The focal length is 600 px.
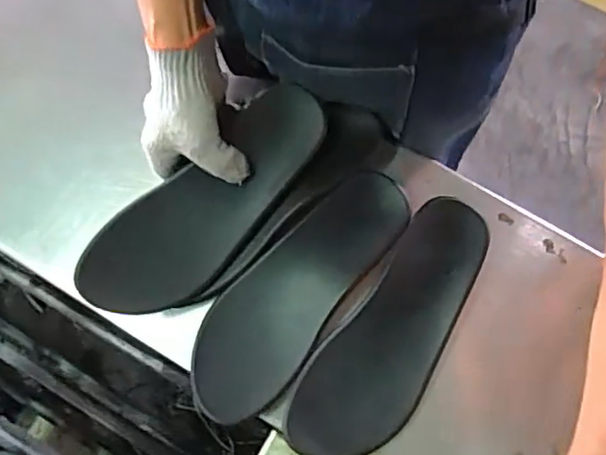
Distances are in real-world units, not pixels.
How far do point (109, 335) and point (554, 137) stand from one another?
116.9cm

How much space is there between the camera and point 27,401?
2.584 ft

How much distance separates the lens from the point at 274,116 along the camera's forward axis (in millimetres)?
538

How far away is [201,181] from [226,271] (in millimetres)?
85

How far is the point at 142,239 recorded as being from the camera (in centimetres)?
53.2

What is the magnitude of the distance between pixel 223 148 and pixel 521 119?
1.092 meters

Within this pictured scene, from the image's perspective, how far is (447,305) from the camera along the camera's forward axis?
0.528 meters

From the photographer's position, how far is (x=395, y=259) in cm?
54.4

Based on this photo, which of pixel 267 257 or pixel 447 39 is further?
pixel 267 257

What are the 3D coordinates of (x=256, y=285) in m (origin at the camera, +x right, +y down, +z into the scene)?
(-0.042, 0.053, 0.544)

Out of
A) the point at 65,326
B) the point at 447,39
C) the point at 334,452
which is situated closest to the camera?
the point at 447,39

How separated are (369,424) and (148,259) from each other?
0.240 meters

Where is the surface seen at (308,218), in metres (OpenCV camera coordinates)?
(0.005, -0.009, 0.553)

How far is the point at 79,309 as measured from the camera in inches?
23.04

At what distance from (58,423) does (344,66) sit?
60.9 cm

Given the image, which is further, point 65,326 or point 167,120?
point 65,326

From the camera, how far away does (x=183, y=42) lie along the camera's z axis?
46.8 centimetres

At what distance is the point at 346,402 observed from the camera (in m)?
0.516

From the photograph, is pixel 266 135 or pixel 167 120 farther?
pixel 266 135

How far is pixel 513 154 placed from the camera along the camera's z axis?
139.6cm

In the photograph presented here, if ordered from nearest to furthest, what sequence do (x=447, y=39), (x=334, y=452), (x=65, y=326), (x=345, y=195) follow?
(x=447, y=39) < (x=334, y=452) < (x=345, y=195) < (x=65, y=326)

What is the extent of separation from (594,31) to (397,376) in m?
1.235

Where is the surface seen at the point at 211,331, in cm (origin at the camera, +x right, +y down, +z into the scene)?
(-8.2, 9.3, 53.5)
